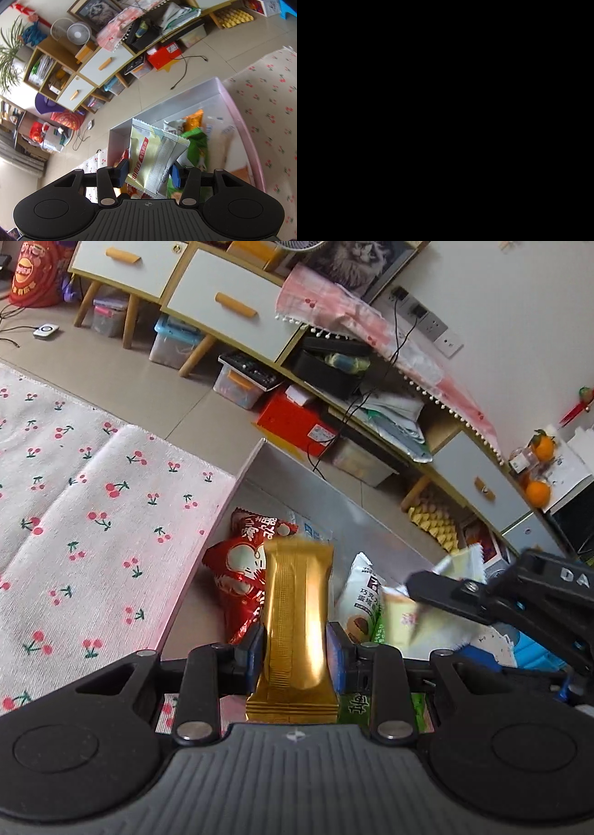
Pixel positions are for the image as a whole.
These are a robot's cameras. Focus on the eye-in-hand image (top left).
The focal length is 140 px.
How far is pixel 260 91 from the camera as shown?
0.18m

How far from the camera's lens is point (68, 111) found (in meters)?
1.24

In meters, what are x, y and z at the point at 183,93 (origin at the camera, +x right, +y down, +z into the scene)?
(0.061, -0.060, 0.232)

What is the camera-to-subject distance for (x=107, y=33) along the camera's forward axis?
69.1cm

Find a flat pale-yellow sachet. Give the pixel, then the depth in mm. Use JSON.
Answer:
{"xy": [148, 154], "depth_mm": 117}

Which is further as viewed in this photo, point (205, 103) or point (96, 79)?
point (96, 79)

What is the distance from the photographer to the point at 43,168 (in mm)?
1807

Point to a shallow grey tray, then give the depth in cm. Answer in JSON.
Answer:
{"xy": [167, 104], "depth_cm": 25.1}

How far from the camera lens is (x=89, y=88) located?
97.9 centimetres

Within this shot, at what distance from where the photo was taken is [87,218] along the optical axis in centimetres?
4.3

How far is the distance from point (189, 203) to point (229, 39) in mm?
976

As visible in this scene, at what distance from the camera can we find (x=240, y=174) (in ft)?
0.47

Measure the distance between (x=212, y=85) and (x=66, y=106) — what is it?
1206 millimetres

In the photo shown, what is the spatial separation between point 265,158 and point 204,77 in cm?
61.9

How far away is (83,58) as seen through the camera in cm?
77.4

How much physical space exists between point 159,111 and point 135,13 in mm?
715

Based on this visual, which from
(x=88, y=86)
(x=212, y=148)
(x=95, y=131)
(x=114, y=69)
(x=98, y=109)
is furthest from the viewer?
(x=98, y=109)

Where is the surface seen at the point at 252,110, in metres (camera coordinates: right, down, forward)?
(0.170, -0.029, 0.180)

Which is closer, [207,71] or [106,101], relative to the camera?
[207,71]
